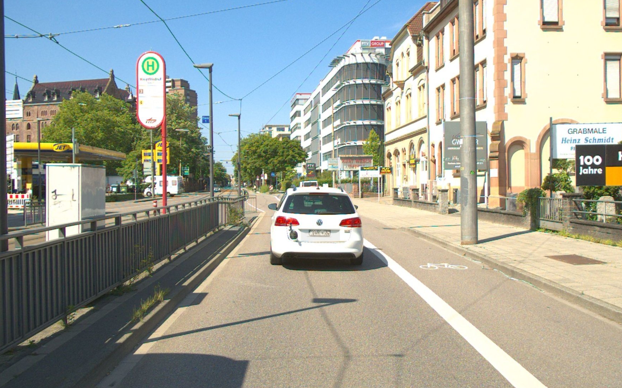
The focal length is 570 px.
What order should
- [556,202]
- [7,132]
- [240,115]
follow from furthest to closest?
[240,115] → [556,202] → [7,132]

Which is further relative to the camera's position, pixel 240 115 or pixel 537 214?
pixel 240 115

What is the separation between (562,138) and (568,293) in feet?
36.1

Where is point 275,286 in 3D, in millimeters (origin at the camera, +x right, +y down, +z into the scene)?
(-525, 1299, 8442)

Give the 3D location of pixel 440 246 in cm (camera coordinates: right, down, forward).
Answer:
(317, 122, 1401)

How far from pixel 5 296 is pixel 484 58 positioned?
2778 cm

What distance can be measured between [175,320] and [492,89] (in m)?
24.6

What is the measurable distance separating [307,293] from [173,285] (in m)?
1.80

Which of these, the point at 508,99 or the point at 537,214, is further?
the point at 508,99

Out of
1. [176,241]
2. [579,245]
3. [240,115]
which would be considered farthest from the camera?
[240,115]

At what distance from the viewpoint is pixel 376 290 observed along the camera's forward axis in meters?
8.17

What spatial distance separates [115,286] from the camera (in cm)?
701

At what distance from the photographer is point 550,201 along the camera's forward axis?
1571 cm

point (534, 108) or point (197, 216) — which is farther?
point (534, 108)

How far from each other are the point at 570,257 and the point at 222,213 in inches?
406

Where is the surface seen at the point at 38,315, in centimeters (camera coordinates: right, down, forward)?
(-235, 100, 500)

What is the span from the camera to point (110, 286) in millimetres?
6787

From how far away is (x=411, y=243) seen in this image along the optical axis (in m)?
14.6

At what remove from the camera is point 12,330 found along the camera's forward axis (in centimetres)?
450

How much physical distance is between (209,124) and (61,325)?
482 inches

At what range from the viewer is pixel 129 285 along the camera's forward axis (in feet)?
24.8

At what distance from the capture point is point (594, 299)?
7.22 m

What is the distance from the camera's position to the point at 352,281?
889 cm
